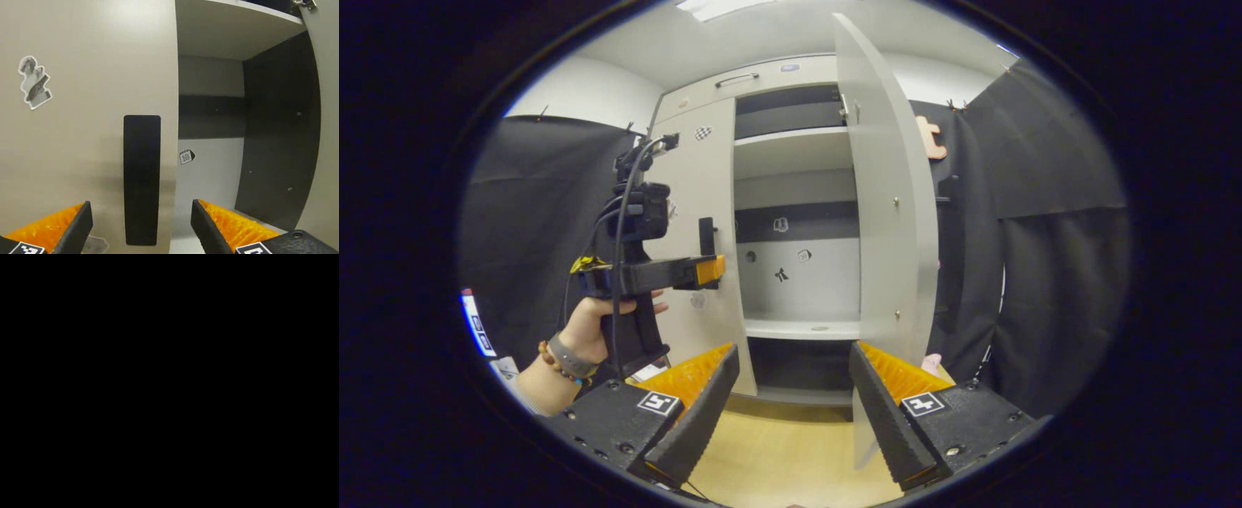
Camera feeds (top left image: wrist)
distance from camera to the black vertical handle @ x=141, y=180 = 15.5 cm.
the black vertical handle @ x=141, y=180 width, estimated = 2.9 cm.
